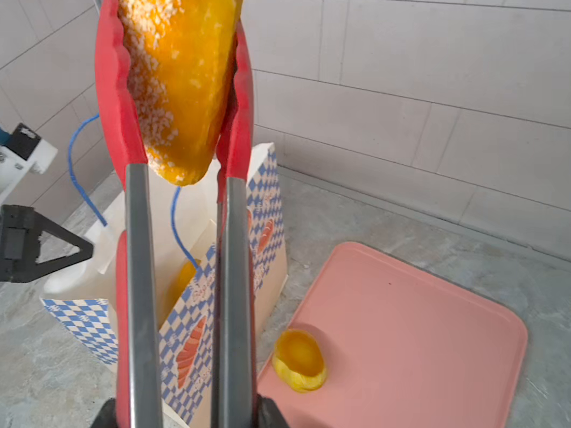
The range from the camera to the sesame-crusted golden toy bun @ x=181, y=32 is 10 cm.
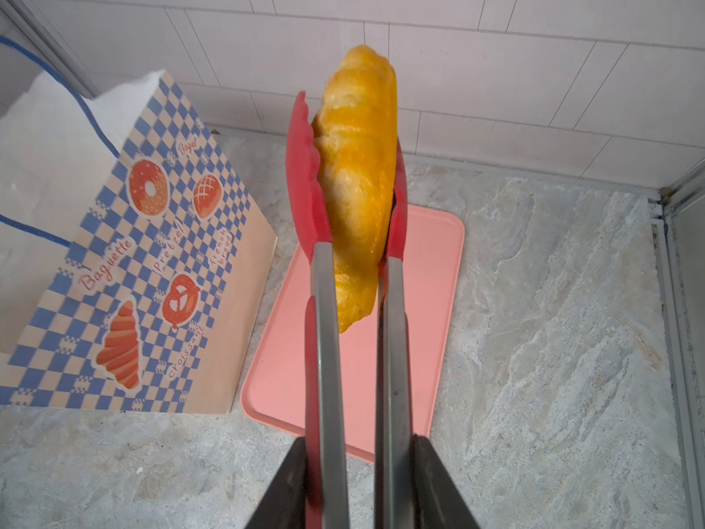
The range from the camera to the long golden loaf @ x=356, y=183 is 11 cm.
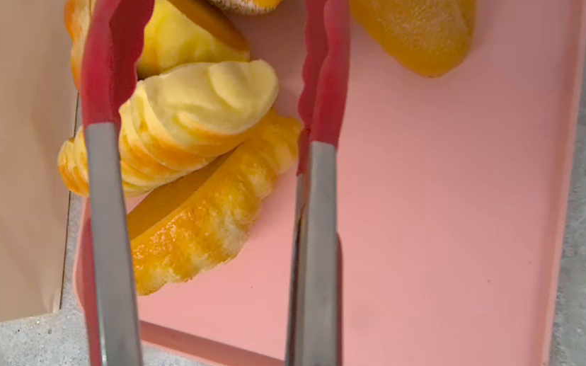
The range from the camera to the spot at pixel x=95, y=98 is 11 cm.
